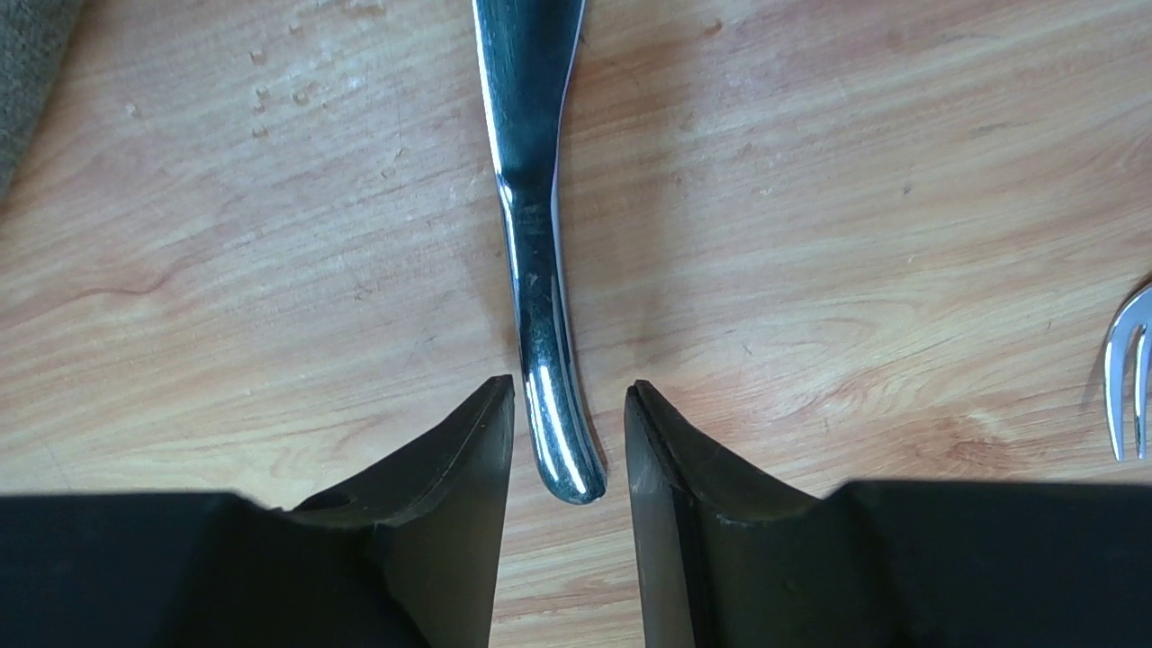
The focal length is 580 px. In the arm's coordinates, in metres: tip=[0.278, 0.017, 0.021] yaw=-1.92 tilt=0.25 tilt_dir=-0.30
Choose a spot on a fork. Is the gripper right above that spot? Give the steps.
Fork: pixel (1134, 318)
Spot straight below the gripper: (566, 379)
Offset right in the picture ≈ 0.142 m
Offset up in the picture ≈ 0.017 m
Picture right, in the arm's axes = (cos(yaw), sin(yaw)) = (cos(-1.92), sin(-1.92)) = (-0.342, -0.940)
Picture up, in the arm's axes = (-sin(yaw), cos(yaw)) = (0.940, -0.342)
Move = offset right × picture right + offset up × picture up = 0.142 × (-0.342, -0.940) + 0.017 × (0.940, -0.342) = (-0.033, -0.139) m
Target = tip + move = (0.278, 0.017) + (-0.033, -0.139) = (0.245, -0.122) m
Length of the move = √((-0.033)² + (-0.139)²) = 0.143 m
Lined up (within 0.02 m)? 0.143 ≥ 0.02, so no
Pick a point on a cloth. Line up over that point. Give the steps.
Cloth: pixel (38, 39)
Spot straight below the gripper: (566, 379)
Offset right in the picture ≈ -0.096 m
Offset up in the picture ≈ 0.083 m
Picture right, in the arm's axes = (cos(yaw), sin(yaw)) = (cos(-1.92), sin(-1.92)) = (-0.342, -0.940)
Picture up, in the arm's axes = (-sin(yaw), cos(yaw)) = (0.940, -0.342)
Move = offset right × picture right + offset up × picture up = -0.096 × (-0.342, -0.940) + 0.083 × (0.940, -0.342) = (0.111, 0.062) m
Target = tip + move = (0.278, 0.017) + (0.111, 0.062) = (0.389, 0.079) m
Length of the move = √(0.111² + 0.062²) = 0.127 m
Lined up before the move (within 0.02 m)? 0.127 ≥ 0.02, so no
